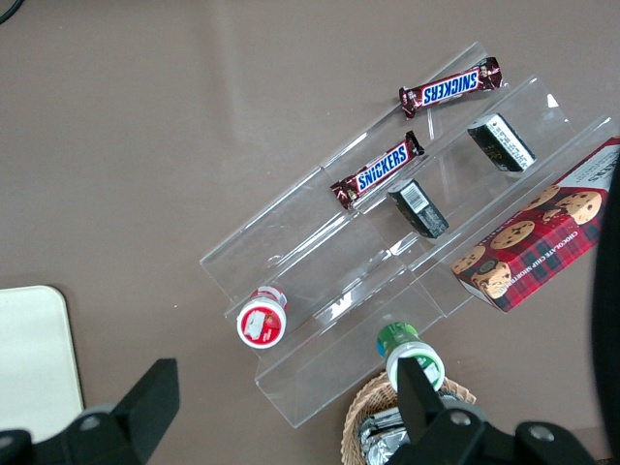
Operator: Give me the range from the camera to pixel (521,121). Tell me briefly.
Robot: Approximately 53.2 centimeters.
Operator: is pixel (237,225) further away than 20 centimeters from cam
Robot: Yes
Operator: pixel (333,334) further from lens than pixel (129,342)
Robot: No
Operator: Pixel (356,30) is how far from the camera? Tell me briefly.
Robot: It's 56.0 centimeters away.
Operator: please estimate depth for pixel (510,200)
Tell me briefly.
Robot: Close to 54.0 centimeters.
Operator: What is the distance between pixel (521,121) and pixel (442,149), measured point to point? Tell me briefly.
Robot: That's roughly 10.8 centimeters.
